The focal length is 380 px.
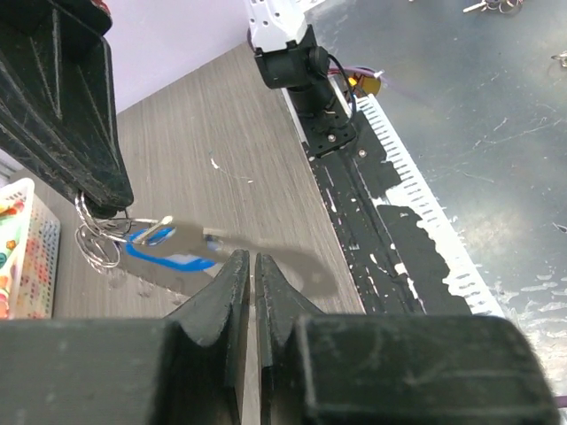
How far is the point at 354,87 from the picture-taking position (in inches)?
24.40

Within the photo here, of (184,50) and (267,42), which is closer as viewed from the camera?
(267,42)

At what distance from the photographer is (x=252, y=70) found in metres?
0.741

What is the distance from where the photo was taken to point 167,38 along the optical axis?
773 mm

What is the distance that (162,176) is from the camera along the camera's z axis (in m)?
0.695

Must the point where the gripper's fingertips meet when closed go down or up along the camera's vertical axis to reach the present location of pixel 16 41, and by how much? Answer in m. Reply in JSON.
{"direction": "up", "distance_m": 0.079}

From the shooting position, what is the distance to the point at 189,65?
828 millimetres

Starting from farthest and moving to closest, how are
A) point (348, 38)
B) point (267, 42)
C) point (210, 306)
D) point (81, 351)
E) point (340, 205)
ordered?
point (348, 38), point (340, 205), point (267, 42), point (210, 306), point (81, 351)

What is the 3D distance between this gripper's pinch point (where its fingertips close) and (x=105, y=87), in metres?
0.092

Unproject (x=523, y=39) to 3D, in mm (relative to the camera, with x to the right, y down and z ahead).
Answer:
(328, -238, 546)

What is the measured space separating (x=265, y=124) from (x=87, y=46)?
0.513 metres

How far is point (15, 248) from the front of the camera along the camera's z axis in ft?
1.944

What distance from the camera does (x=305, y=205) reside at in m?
0.551

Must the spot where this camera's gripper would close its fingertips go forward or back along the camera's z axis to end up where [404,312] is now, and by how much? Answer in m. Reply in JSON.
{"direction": "forward", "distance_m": 0.288}

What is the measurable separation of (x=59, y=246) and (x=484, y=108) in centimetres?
74.9

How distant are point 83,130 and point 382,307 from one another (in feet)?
1.281

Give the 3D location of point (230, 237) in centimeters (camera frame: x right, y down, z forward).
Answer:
(-8.0, 3.8, 57.3)

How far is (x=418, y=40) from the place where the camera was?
0.616 metres

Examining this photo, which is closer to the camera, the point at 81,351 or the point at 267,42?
the point at 81,351

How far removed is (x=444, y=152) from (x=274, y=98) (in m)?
0.308

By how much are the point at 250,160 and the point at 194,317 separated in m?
0.560

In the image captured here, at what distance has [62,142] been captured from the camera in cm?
12.0

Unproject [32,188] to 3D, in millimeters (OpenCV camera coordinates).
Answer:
(-452, -44, 655)

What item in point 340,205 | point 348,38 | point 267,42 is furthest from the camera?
point 348,38

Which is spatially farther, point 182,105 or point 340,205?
point 182,105

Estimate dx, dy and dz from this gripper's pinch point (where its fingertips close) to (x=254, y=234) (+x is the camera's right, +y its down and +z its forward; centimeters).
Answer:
(-3.0, 1.3, 41.1)

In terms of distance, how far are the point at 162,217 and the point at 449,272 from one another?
44.8 centimetres
